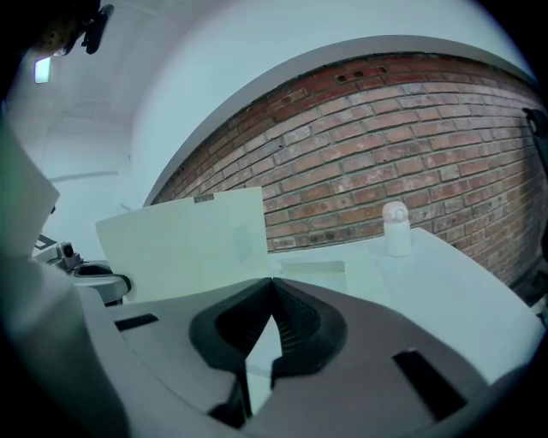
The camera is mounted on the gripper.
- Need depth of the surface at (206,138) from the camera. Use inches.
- 24.1 inches.
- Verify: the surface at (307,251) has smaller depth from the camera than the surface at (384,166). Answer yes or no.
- No.
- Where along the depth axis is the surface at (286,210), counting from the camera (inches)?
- 20.7 inches.
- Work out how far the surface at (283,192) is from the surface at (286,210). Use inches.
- 2.9 inches.
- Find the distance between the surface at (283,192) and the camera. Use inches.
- 20.4 inches.
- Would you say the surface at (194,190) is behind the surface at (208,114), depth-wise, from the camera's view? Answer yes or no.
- Yes.
